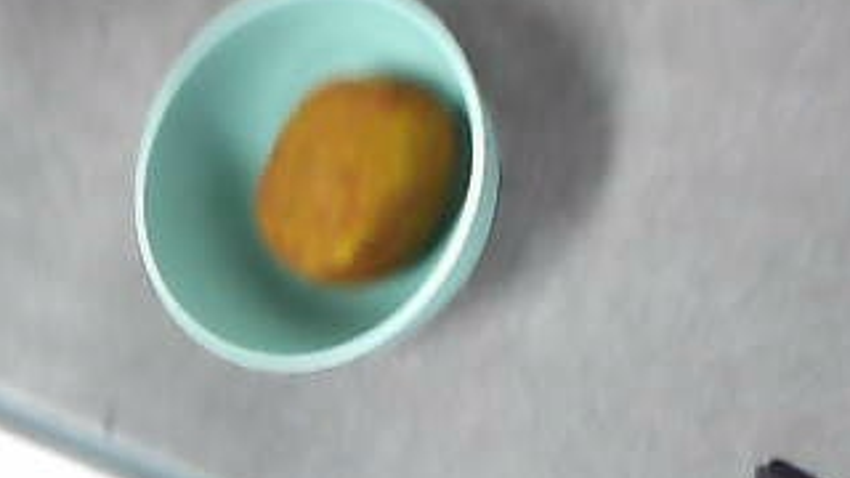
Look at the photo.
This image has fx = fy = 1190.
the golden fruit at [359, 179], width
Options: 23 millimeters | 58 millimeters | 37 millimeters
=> 58 millimeters
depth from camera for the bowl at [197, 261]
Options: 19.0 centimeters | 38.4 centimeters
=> 38.4 centimeters
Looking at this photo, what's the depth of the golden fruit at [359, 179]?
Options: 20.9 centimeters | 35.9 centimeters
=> 35.9 centimeters
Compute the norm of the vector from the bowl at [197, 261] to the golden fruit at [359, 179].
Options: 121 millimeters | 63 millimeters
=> 63 millimeters
